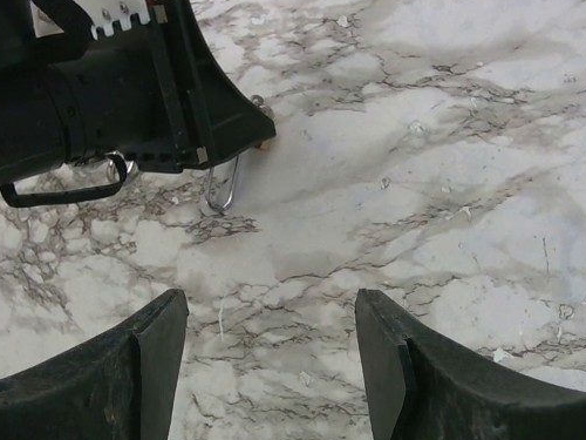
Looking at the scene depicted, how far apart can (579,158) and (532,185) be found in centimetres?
3.0

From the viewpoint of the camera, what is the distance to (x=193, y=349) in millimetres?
350

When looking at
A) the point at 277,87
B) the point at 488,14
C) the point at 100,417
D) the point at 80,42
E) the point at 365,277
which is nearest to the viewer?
the point at 100,417

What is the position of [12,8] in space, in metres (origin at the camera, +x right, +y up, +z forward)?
(-0.115, 0.087, 0.191)

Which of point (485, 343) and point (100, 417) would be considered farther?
point (485, 343)

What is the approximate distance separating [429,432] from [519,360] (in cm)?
21.4

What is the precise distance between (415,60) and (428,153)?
7.7 cm

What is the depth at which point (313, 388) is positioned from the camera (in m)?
0.301

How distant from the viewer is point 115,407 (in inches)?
3.35

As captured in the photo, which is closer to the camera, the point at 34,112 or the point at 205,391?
the point at 34,112

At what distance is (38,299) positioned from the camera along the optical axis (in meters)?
0.441

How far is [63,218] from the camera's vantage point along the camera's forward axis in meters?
0.460

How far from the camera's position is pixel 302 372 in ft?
1.011

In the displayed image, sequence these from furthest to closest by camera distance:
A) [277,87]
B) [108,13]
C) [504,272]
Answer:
[277,87] > [504,272] > [108,13]

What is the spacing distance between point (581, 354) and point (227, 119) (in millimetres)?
254

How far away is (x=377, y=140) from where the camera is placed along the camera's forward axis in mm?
339

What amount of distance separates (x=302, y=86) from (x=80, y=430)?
0.345m

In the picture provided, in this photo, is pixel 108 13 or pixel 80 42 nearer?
pixel 80 42

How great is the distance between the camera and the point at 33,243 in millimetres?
468

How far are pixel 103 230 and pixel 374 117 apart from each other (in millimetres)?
266

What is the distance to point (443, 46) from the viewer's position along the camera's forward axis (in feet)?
1.116

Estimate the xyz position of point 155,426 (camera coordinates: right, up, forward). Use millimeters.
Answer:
(-34, -51, 111)

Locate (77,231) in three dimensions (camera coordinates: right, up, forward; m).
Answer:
(-0.209, -0.011, 0.445)
